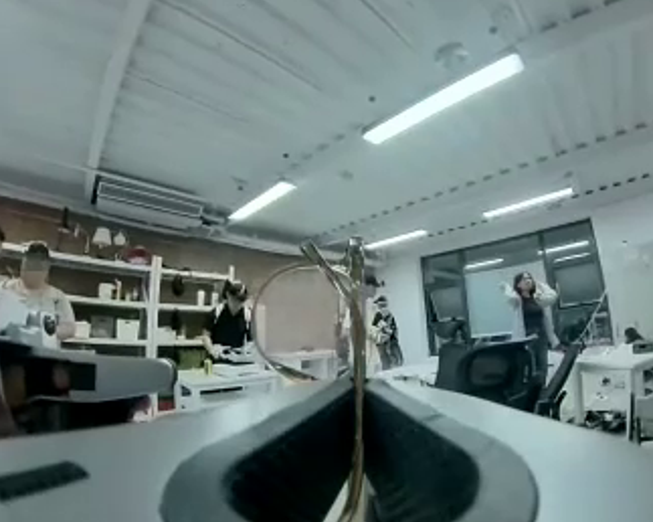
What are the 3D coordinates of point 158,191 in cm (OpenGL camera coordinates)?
(-207.1, 81.7, -348.5)

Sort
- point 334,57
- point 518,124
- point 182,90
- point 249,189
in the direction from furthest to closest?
point 249,189, point 518,124, point 182,90, point 334,57

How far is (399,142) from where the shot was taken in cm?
278.5

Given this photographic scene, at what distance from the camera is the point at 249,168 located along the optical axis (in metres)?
3.290

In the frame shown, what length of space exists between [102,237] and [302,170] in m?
2.430

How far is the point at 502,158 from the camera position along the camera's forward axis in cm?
297.0

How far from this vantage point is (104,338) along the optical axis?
9.875 ft

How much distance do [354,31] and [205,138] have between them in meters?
1.760

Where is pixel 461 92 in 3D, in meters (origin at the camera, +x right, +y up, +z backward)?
(0.818, 1.035, -1.581)

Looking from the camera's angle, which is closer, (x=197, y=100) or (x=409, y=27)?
(x=409, y=27)

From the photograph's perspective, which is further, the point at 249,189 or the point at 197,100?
the point at 249,189

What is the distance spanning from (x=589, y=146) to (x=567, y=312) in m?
2.687

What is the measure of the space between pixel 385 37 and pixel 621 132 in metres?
2.882

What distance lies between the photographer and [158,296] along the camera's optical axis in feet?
12.203

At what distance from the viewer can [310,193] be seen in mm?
3897

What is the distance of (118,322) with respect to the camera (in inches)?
124.05

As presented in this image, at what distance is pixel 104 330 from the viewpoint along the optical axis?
304.8 cm

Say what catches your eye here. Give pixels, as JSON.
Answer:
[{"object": "wire-rimmed glasses", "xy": [360, 395]}]
